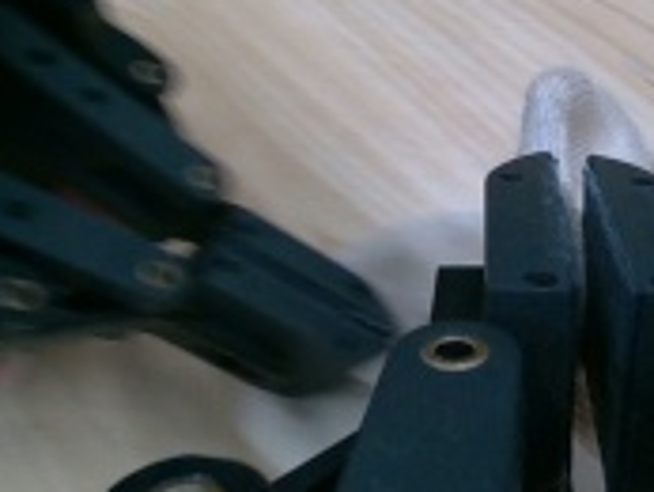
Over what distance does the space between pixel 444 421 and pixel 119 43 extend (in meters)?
0.13

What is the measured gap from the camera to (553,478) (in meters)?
0.08

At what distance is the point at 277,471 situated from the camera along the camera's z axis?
171 millimetres

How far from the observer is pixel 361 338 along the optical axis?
0.16 meters

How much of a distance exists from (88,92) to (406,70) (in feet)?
0.36

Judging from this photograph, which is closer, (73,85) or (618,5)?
(73,85)

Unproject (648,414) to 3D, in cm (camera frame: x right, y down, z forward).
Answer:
(3.0, 1.6, 7.3)

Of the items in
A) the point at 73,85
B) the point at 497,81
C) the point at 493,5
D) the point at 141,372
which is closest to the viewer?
the point at 73,85

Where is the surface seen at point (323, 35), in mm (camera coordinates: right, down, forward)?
(0, -64, 255)

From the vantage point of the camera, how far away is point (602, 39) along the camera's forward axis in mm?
241

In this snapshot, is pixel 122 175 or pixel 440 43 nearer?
pixel 122 175

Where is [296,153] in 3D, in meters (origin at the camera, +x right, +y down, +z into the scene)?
(-0.007, -0.025, 0.225)

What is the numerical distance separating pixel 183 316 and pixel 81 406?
0.167 ft

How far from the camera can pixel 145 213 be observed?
0.535 ft

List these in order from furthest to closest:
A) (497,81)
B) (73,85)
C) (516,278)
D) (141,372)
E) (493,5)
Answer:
1. (493,5)
2. (497,81)
3. (141,372)
4. (73,85)
5. (516,278)

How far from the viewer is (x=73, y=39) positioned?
164mm

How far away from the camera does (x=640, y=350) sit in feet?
0.23

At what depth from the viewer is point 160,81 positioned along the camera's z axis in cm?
17.2

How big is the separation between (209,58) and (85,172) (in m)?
0.10

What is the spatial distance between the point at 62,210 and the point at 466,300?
0.08 m

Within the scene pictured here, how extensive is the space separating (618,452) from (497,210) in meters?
0.03

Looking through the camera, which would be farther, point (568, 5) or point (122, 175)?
point (568, 5)

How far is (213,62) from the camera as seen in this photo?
0.25m
